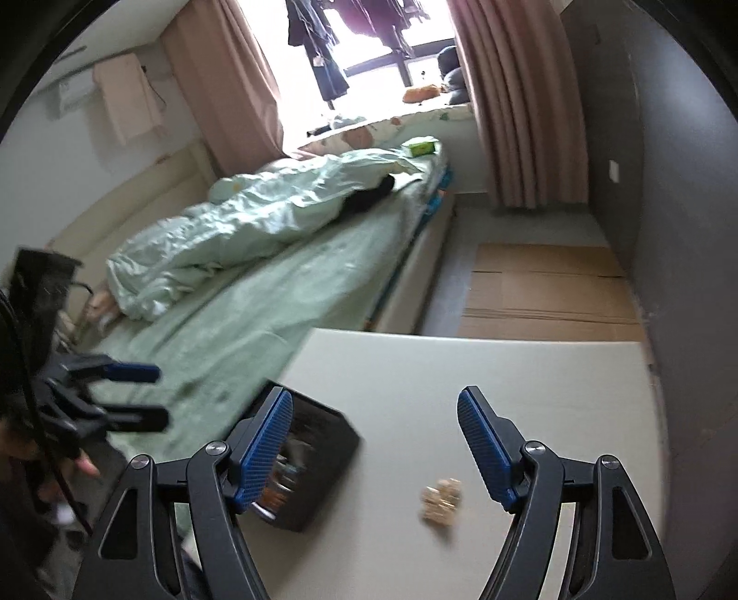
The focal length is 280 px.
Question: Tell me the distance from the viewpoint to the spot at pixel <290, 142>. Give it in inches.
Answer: Approximately 64.5in.

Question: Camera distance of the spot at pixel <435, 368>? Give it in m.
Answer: The depth is 0.301m.

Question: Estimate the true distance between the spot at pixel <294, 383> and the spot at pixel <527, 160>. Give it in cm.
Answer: Best guess: 145.8cm.

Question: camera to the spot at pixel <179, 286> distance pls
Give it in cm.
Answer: Approximately 76.1cm.

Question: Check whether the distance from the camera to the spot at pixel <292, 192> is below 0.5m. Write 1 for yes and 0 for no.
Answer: 0

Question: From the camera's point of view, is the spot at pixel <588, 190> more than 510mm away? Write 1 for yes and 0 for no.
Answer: 1

